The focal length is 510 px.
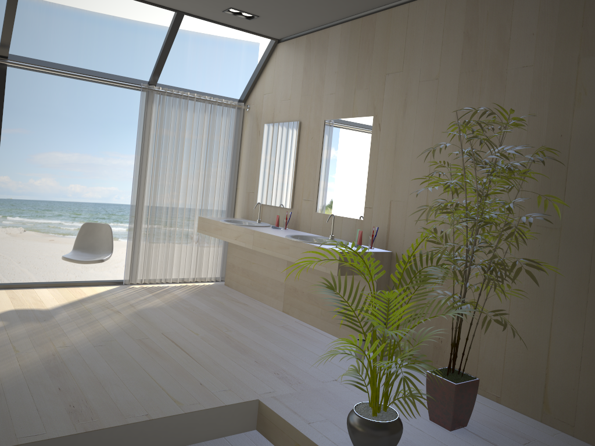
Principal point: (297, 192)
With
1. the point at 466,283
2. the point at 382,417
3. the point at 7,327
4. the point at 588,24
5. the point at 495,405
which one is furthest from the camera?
the point at 7,327

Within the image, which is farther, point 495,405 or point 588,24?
point 495,405

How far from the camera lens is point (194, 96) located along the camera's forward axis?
5.59 meters

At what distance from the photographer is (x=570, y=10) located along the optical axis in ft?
9.74

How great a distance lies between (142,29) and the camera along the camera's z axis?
1502cm

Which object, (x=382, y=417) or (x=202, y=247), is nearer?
(x=382, y=417)

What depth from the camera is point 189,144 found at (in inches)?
220

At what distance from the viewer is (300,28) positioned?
5066 millimetres

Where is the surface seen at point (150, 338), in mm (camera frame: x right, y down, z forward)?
(-1073, 1069, 3761)

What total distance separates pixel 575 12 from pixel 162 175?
13.2 ft

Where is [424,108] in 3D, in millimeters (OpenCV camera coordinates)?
(941, -618, 3814)

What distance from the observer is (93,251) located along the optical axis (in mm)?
4878

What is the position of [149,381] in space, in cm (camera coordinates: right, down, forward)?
(-86, 110, 298)

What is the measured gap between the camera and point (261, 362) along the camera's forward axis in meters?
3.49

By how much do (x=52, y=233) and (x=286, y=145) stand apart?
1141cm

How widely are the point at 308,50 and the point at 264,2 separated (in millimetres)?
795

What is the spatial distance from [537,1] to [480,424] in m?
2.51

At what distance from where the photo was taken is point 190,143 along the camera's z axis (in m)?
5.59

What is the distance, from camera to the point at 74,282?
5131mm

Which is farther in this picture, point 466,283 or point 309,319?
point 309,319

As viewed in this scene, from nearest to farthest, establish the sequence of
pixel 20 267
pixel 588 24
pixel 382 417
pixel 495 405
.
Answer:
1. pixel 382 417
2. pixel 588 24
3. pixel 495 405
4. pixel 20 267

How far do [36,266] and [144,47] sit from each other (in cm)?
690

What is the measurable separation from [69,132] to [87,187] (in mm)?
1613
